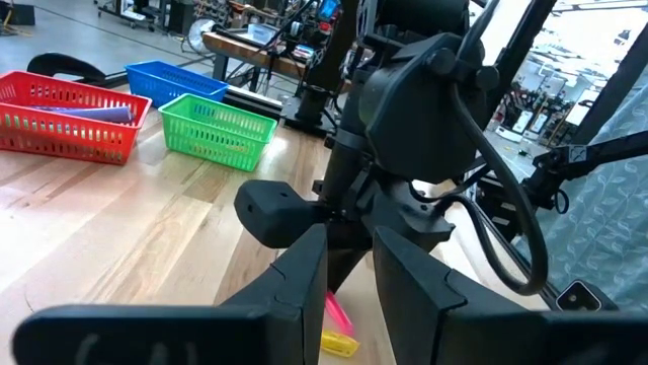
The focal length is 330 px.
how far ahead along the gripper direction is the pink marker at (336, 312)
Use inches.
5.7 inches
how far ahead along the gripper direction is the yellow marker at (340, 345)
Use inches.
4.3 inches
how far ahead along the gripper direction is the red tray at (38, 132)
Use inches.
9.9 inches
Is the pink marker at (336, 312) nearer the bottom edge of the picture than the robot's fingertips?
Yes
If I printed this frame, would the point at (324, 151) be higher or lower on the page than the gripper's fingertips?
Higher
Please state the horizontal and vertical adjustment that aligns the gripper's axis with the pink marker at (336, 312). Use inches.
Left by 0.1 inches; down by 6.1 inches
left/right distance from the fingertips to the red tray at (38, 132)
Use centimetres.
Left by 32.1 centimetres
